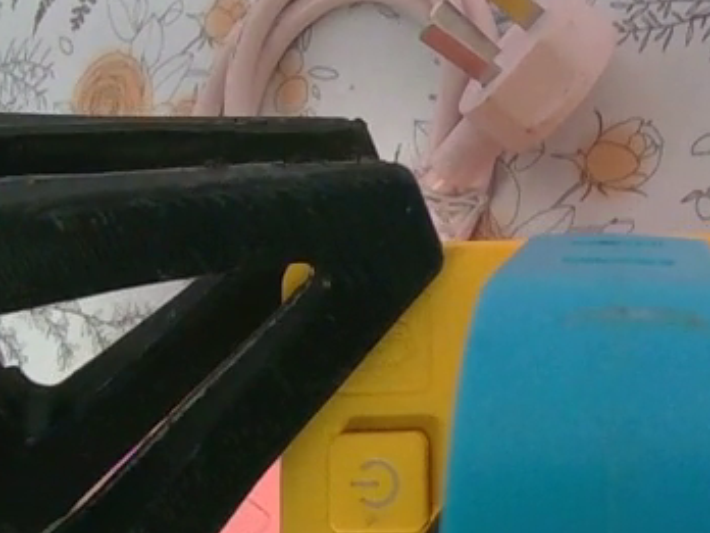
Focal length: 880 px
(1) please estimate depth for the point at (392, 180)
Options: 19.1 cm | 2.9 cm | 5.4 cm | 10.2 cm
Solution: 10.2 cm
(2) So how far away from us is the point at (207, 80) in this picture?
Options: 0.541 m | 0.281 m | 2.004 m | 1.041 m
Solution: 0.281 m
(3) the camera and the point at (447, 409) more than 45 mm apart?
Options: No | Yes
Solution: Yes
